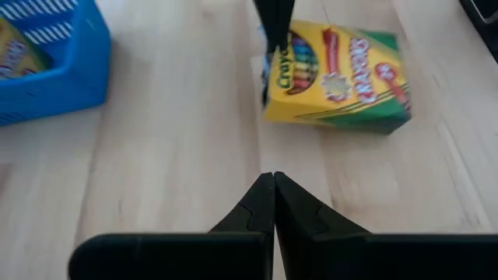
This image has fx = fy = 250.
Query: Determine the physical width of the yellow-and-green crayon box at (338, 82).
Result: 9.3 cm
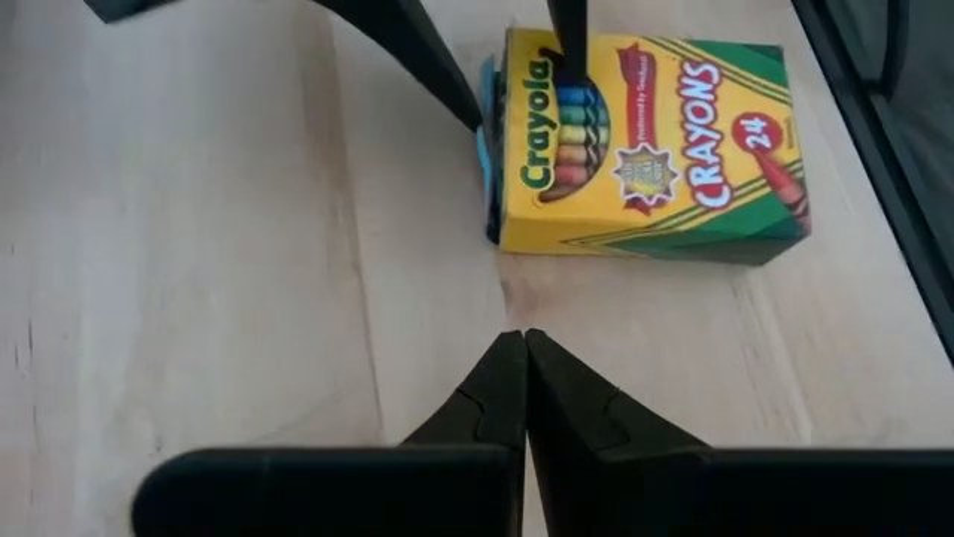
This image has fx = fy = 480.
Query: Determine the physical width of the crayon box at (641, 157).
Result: 7.5 cm
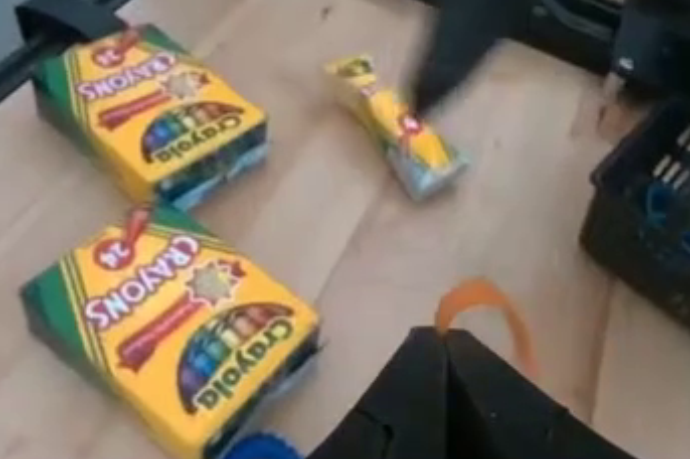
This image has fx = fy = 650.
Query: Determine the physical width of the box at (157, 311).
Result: 9.7 cm
